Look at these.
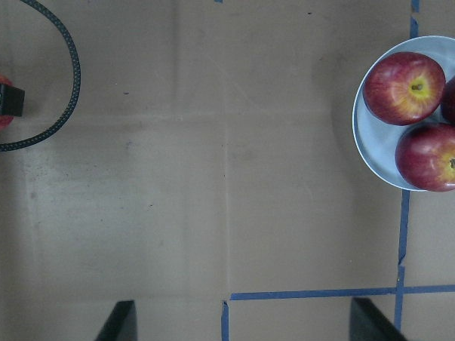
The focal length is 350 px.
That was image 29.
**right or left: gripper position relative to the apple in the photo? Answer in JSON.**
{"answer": "left"}

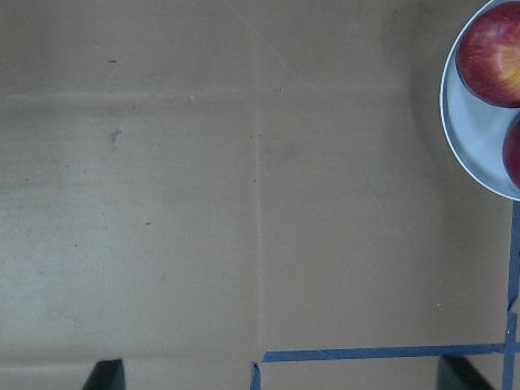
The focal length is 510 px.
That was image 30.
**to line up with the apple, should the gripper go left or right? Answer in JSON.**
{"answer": "right"}

